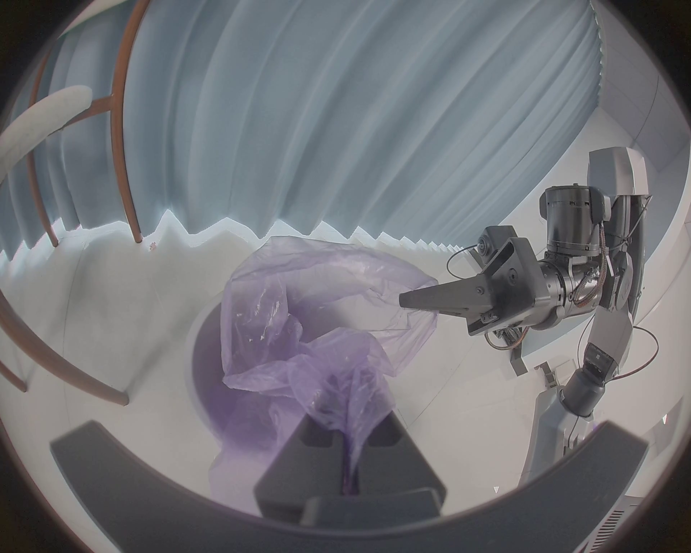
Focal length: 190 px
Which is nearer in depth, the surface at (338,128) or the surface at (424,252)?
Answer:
The surface at (338,128)
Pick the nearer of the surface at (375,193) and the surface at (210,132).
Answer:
The surface at (210,132)
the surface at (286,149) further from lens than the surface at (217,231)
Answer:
No
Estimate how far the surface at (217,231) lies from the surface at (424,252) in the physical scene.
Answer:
1191mm
